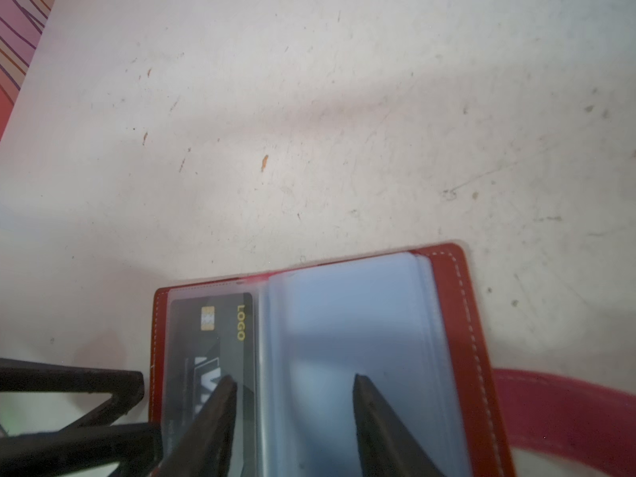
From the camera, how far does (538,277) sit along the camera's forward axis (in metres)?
0.10

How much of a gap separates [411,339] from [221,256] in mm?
103

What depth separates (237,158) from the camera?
0.16 metres

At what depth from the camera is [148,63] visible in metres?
0.22

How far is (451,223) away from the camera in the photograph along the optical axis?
0.366 ft

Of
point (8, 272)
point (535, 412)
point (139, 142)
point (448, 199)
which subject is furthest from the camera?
point (8, 272)

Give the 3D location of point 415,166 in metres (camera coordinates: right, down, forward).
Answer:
(0.041, -0.029, 0.121)

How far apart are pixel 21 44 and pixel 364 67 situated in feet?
1.84

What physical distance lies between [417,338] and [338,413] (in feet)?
0.13

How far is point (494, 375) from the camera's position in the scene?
9.6 cm

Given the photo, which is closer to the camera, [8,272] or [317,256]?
[317,256]

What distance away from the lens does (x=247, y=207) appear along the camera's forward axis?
0.15m

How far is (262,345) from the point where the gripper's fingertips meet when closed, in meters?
0.03

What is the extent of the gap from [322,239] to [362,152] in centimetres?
4.3

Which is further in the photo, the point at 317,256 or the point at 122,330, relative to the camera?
the point at 122,330

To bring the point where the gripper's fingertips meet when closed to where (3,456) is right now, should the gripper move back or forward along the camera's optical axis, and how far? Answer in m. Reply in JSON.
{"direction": "back", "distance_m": 0.026}

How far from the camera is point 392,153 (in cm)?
12.6

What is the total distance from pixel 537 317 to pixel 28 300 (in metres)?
0.35

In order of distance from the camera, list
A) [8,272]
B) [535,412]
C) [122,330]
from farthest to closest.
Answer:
[8,272] > [122,330] > [535,412]

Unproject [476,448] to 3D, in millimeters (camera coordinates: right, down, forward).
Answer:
(49, 61, 89)

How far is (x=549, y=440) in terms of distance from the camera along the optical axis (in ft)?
0.29

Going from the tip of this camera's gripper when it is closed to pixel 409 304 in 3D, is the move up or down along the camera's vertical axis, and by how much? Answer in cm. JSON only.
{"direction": "up", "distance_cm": 2.7}

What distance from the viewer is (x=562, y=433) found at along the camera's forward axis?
3.44 inches

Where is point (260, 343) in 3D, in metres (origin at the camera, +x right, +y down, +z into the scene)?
(-0.027, 0.045, 0.120)

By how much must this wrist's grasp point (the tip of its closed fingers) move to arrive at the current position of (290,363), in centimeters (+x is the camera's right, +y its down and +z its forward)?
(-0.1, 0.0, 2.0)

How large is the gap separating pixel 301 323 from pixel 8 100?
56.7 centimetres

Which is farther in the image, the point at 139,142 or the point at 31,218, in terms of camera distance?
the point at 31,218
